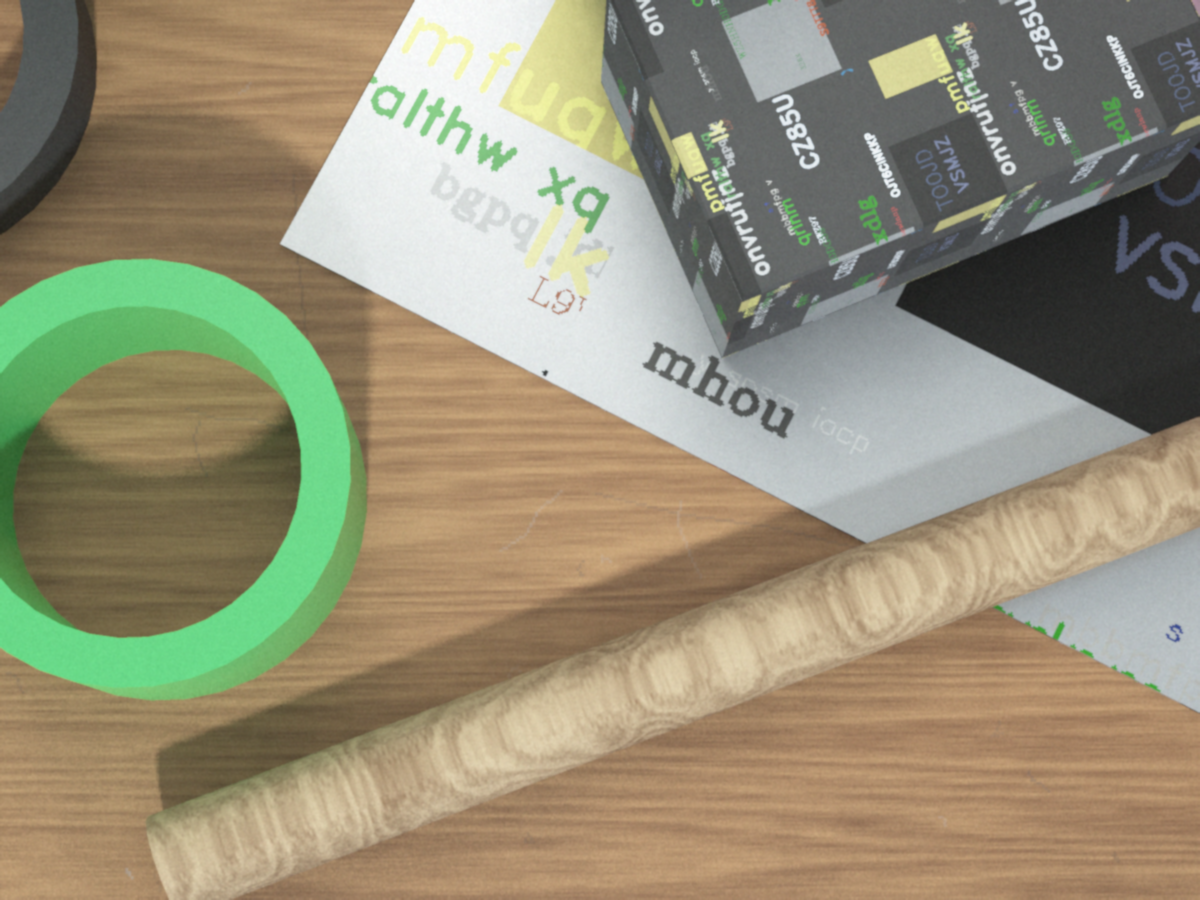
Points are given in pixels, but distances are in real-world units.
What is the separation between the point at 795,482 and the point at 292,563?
13.0 centimetres

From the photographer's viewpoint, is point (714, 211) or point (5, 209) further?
point (5, 209)

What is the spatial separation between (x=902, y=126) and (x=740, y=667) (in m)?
0.13

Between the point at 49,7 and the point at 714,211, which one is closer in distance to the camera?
the point at 714,211

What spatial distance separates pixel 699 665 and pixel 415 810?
7.4 cm

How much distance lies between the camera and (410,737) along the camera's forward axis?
0.54 meters

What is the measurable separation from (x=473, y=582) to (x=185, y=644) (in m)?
0.08

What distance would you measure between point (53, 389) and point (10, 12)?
3.98 inches

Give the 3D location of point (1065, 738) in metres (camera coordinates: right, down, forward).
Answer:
(0.114, 0.070, 0.564)

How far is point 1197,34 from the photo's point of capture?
52.6 cm

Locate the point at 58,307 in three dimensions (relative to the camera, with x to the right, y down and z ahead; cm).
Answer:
(-12.4, -3.3, 52.7)

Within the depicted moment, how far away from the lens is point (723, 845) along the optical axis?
558 millimetres

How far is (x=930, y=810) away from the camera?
560 mm

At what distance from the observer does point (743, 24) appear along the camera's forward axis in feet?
1.72

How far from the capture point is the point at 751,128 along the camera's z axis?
520 mm

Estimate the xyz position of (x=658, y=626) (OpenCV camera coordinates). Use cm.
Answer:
(1.4, 4.2, 54.6)

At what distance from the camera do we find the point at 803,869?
557 mm

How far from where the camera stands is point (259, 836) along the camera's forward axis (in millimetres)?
529

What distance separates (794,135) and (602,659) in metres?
0.13

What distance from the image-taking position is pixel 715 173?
0.52 meters

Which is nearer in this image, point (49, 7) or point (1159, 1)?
point (1159, 1)
